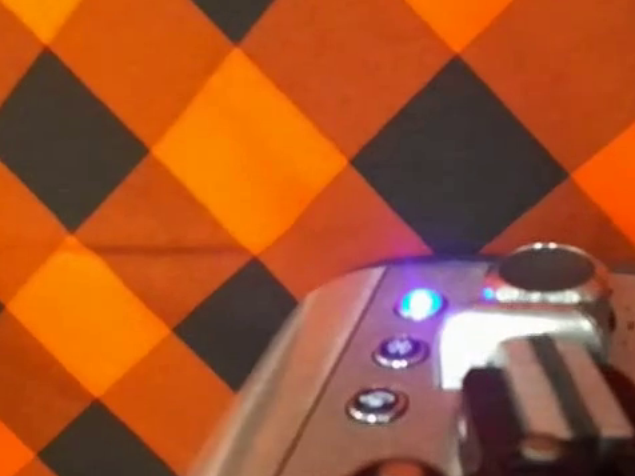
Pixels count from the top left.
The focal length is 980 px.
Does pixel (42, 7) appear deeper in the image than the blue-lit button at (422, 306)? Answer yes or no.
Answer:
Yes.
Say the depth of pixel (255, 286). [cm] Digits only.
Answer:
29.4
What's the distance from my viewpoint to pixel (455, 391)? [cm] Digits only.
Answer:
19.3
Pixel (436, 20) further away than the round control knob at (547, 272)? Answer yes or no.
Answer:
Yes.
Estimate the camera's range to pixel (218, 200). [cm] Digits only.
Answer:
28.9
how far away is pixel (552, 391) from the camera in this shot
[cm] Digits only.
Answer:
14.6
